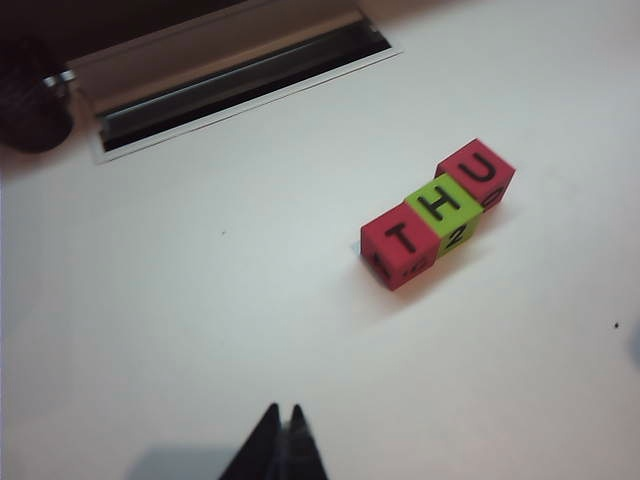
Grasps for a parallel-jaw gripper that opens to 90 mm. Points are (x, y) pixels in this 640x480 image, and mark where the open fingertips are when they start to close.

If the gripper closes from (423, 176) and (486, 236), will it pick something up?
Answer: Yes

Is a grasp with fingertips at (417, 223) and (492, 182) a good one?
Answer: No

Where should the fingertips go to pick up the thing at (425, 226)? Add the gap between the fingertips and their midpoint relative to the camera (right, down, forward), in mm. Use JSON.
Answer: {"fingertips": [[404, 194], [462, 259]], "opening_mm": 87, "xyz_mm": [99, -15, 432]}

